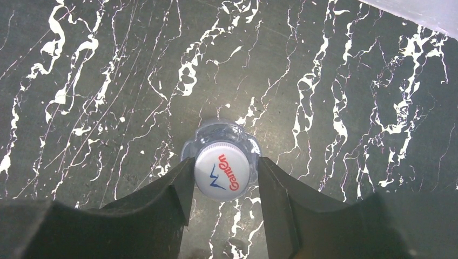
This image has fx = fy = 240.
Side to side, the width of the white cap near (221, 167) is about 3.1 cm.
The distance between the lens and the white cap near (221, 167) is 13.2 cm.
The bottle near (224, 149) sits 13.0 cm from the camera.
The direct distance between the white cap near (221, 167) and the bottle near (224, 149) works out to 1.0 cm.
